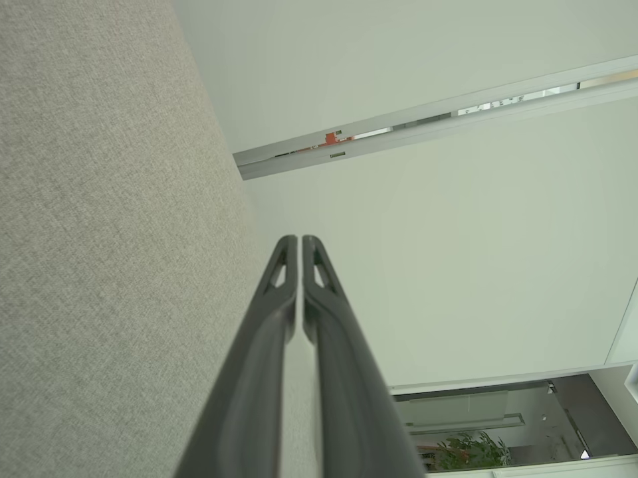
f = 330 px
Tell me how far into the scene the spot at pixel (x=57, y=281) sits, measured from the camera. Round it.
6 in
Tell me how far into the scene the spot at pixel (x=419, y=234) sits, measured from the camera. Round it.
34 in
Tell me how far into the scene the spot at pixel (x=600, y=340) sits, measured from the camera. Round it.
42 in
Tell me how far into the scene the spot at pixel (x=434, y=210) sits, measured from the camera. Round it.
32 in
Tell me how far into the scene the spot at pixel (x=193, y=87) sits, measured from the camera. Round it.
13 in
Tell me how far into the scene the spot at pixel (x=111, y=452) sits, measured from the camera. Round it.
7 in
